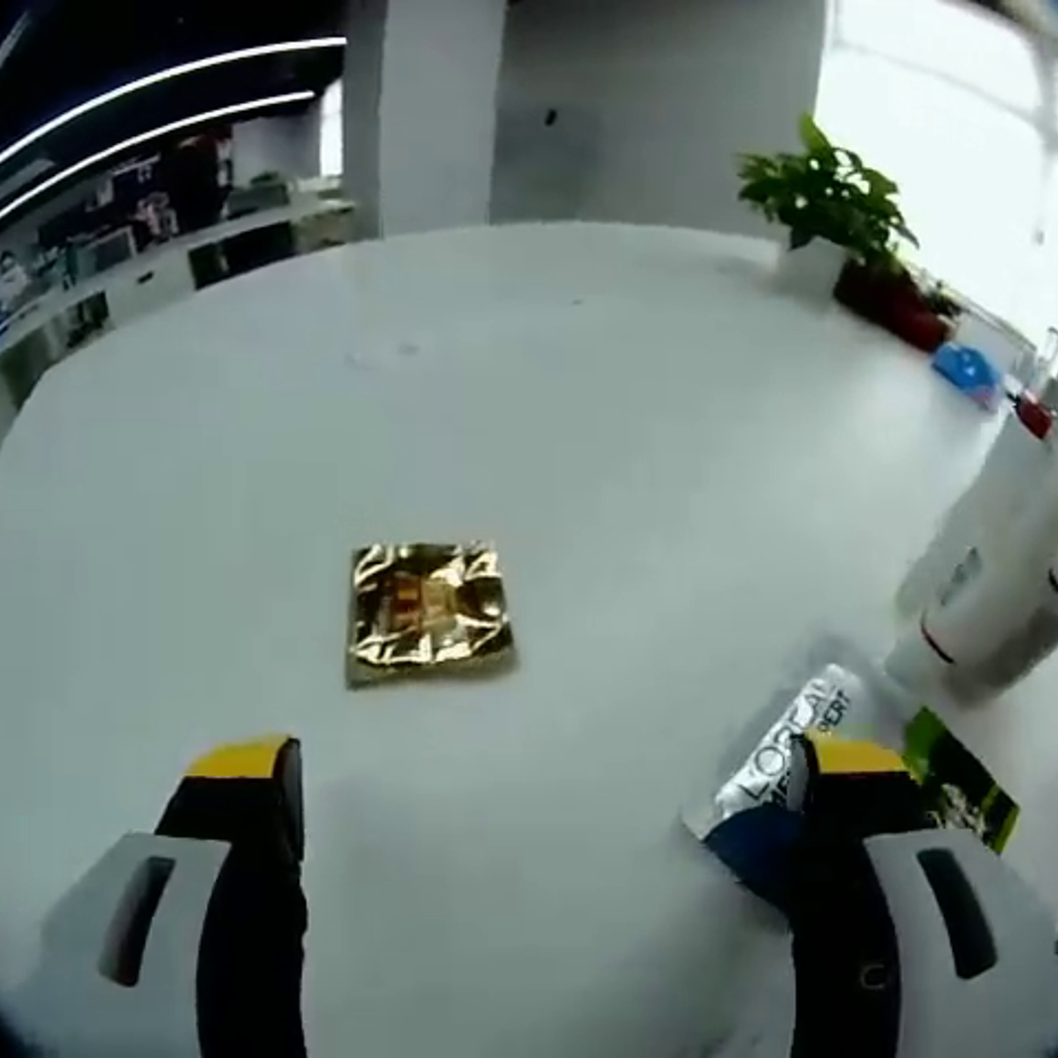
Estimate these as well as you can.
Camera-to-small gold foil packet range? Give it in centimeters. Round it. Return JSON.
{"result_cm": 18}
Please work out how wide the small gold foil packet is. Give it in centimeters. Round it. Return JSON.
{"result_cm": 6}
